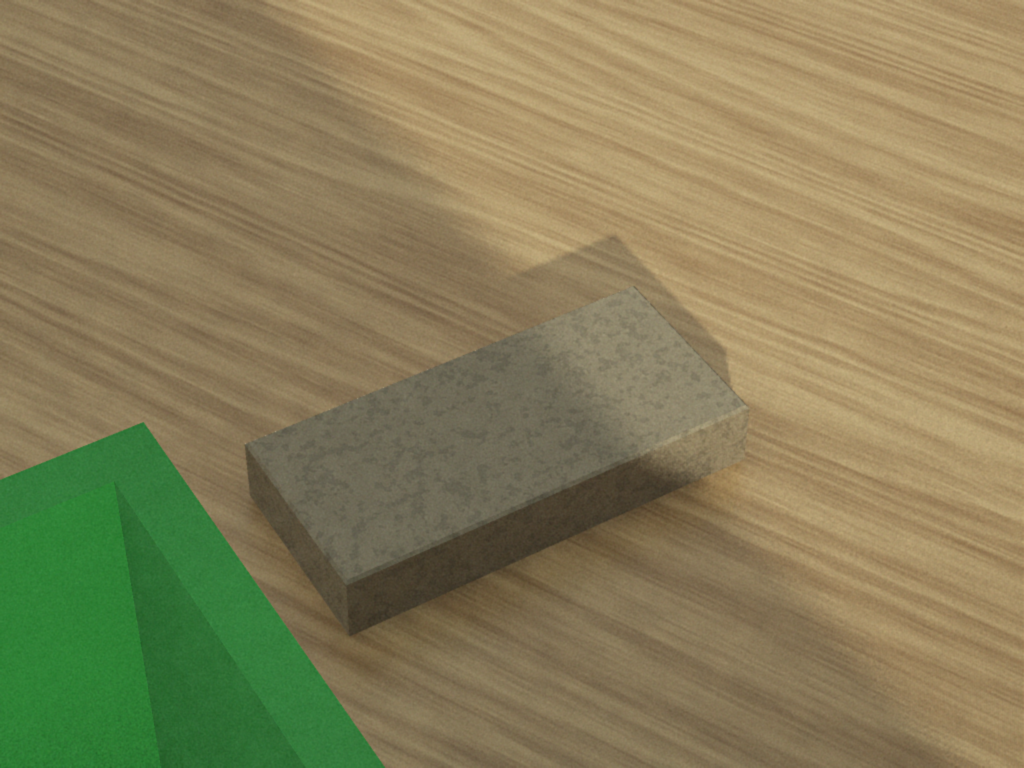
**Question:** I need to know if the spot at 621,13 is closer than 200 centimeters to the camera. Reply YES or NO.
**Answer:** YES

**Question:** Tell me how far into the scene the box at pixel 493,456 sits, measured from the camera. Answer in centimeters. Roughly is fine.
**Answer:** ~57 centimeters

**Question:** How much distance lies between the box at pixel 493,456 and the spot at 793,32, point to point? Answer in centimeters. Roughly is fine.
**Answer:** ~22 centimeters

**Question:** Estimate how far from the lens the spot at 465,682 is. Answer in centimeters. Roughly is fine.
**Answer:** ~54 centimeters

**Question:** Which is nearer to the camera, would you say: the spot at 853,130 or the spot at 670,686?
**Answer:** The spot at 670,686

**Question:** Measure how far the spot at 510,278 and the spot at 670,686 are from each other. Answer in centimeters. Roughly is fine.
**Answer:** ~15 centimeters

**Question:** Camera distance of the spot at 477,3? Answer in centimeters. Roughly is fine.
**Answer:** ~74 centimeters

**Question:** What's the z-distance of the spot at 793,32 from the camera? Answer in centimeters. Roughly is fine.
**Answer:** ~73 centimeters

